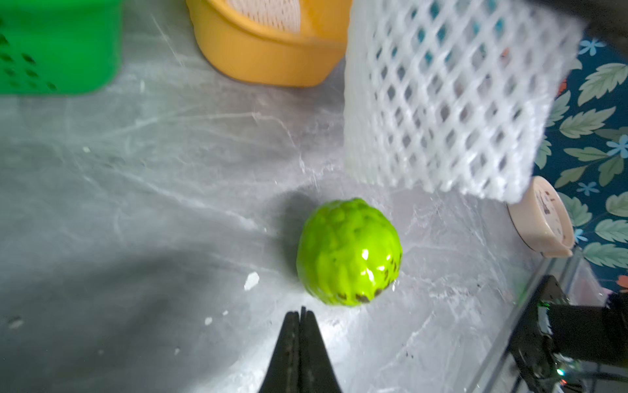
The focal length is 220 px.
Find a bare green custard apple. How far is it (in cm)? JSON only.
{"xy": [350, 254], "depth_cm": 13.2}
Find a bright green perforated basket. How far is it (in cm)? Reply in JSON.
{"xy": [60, 37], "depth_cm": 11.6}
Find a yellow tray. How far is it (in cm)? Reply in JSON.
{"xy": [258, 53], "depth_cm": 17.5}
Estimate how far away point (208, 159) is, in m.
0.177
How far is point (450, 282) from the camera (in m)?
0.265
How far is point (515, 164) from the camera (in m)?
0.074
